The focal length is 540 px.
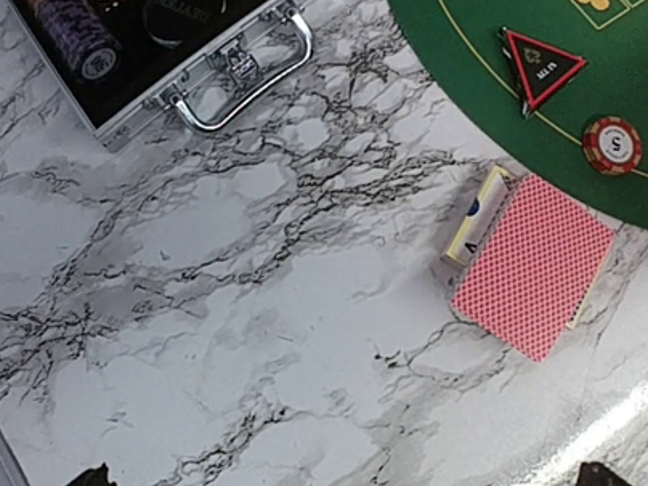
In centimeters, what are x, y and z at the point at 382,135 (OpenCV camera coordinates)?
(3.8, -6.9, 34.1)

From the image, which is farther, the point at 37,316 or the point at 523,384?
the point at 37,316

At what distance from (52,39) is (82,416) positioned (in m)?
0.257

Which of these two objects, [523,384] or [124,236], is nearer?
[523,384]

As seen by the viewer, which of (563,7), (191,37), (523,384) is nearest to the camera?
(523,384)

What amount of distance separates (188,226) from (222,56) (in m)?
0.113

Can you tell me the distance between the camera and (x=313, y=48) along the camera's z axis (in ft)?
1.166

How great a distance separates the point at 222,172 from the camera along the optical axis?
1.123 feet

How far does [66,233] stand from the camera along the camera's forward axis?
1.118ft

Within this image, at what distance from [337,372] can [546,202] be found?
15.7cm

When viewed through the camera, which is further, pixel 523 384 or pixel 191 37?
pixel 191 37

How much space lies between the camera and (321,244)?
330mm

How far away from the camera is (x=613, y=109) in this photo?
0.336 meters

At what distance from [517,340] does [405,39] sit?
0.214 metres

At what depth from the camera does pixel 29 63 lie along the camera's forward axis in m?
0.367

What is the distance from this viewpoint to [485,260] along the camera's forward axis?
28.7cm

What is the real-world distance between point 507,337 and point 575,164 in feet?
0.435

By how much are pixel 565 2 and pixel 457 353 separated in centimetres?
27.1

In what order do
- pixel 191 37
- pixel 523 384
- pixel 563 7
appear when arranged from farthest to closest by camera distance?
1. pixel 563 7
2. pixel 191 37
3. pixel 523 384

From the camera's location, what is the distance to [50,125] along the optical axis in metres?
0.356

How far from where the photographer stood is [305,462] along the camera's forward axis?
1.006 ft

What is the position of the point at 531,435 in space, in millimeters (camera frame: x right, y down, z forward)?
(126, 119, 301)

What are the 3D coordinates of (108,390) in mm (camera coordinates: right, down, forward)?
(-138, 95, 321)
